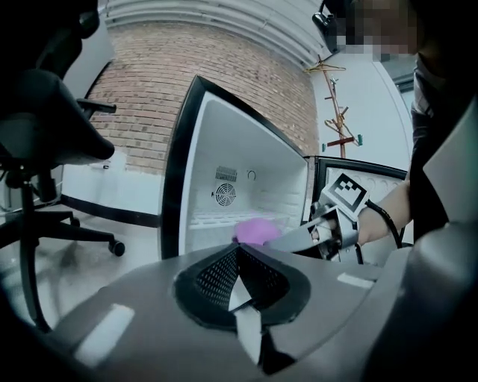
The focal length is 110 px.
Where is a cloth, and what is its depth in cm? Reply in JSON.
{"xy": [258, 230], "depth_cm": 19.9}
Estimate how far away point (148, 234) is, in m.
0.525
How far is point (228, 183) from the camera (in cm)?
40.6
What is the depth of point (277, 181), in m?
0.428
